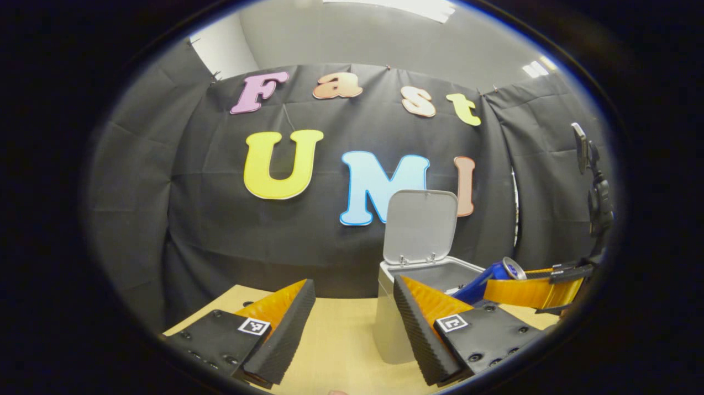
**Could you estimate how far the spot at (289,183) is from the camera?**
Around 69.2 centimetres

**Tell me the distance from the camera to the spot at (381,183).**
Around 72.9 centimetres

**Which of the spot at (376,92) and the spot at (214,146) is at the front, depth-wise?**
The spot at (214,146)

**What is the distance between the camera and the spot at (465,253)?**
Around 77.7 centimetres

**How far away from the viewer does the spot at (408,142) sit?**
Around 78.9 centimetres

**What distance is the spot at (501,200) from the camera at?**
Around 83.1 centimetres

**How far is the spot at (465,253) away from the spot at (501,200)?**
Around 47.3 centimetres

